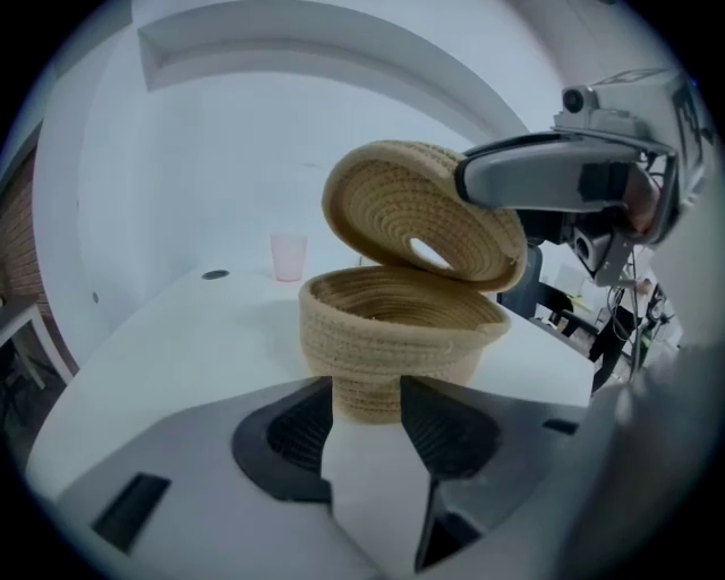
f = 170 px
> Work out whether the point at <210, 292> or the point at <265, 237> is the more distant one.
Looks like the point at <265, 237>.
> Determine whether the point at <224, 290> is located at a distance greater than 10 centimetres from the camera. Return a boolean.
true
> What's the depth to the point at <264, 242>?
The point at <264, 242> sits about 43.3 centimetres away.
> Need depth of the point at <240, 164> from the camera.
The point at <240, 164> sits about 32.6 centimetres away.
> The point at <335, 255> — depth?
The camera is 52.7 centimetres from the point at <335, 255>.
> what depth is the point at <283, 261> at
It's roughly 33.4 centimetres from the lens.
